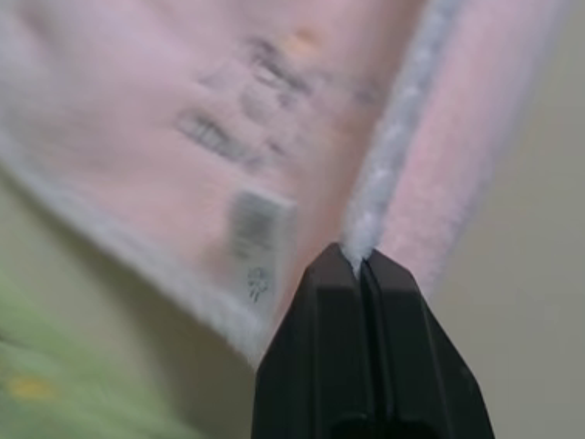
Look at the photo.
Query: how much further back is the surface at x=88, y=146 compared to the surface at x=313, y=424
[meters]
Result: The surface at x=88, y=146 is farther by 0.130 metres.
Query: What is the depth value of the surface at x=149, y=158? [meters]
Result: 0.200 metres, roughly.
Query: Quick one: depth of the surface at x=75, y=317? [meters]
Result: Approximately 0.209 metres.
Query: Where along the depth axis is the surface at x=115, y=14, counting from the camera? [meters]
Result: Around 0.212 metres.
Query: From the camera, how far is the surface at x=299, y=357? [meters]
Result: Estimated at 0.091 metres.
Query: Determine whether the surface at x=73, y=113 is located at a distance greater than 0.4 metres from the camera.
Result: no
